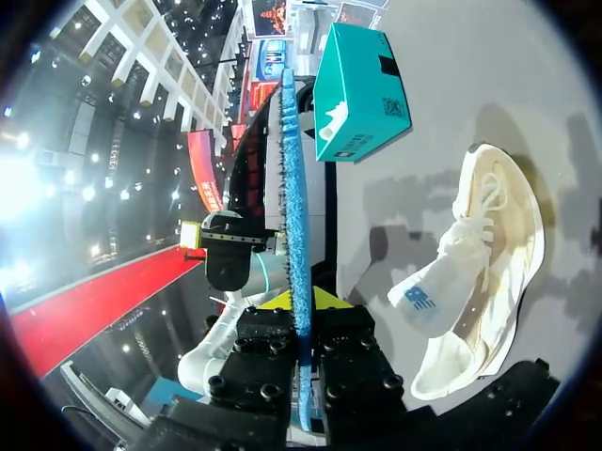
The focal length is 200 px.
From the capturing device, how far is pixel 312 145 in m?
2.665

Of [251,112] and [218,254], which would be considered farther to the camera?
[251,112]

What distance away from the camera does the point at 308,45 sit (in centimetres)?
367.4

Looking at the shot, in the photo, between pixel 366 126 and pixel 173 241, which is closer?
pixel 366 126

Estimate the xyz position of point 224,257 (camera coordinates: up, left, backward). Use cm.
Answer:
(-5.6, 10.9, -25.0)

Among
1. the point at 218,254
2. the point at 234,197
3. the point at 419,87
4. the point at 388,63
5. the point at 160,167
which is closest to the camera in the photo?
the point at 218,254

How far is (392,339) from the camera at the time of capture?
397 mm

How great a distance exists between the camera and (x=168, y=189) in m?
4.916

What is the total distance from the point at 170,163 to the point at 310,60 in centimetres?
500.0

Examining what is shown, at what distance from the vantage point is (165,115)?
166.06 inches

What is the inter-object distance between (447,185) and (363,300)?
48.9 cm

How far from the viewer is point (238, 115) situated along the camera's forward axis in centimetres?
592.5

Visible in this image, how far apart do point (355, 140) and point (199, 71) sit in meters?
7.997

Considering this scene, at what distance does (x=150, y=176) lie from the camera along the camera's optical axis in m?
4.095

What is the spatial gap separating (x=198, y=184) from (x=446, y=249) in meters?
6.245

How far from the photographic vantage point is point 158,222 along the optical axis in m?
4.523

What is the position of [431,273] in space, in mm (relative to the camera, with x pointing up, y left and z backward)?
(-47, -103, -136)

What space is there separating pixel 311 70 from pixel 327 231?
4.203 meters

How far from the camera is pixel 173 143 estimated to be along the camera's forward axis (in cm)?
487.5

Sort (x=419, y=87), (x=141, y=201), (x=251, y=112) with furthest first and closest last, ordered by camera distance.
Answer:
(x=251, y=112), (x=141, y=201), (x=419, y=87)

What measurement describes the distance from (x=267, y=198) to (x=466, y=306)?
8.382 ft

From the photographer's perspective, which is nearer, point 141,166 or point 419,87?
point 419,87

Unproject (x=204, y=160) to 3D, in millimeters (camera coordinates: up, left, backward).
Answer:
(1679, 3013, -5270)
